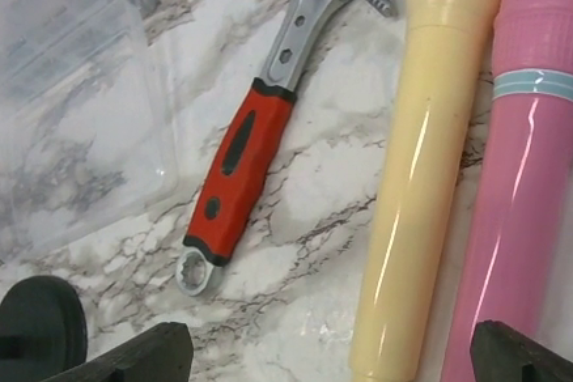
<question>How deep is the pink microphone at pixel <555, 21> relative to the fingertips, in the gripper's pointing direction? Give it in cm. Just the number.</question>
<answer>10.8</answer>
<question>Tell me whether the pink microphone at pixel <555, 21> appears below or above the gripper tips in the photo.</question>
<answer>above</answer>
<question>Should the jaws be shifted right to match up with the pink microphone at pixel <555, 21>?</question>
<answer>yes</answer>
